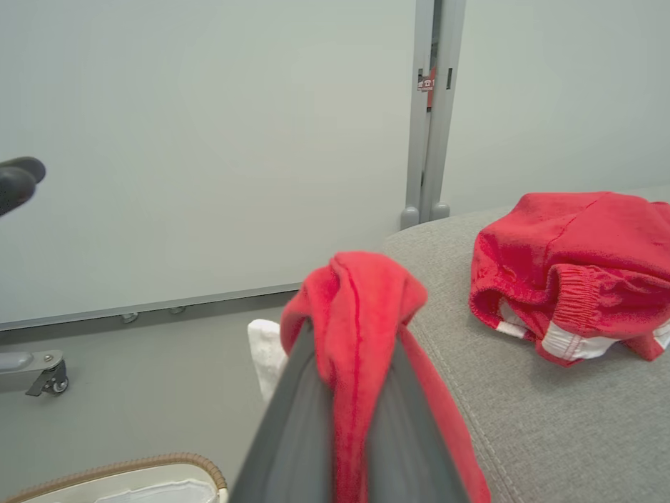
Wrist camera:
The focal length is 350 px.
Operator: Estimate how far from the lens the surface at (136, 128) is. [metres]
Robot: 0.573 metres
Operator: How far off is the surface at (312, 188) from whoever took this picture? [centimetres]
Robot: 68.2 centimetres
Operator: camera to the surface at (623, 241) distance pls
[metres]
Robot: 0.220 metres
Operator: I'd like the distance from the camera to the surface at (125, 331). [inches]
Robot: 31.6 inches
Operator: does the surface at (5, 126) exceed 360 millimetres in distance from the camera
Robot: yes
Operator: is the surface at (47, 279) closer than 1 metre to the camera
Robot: yes
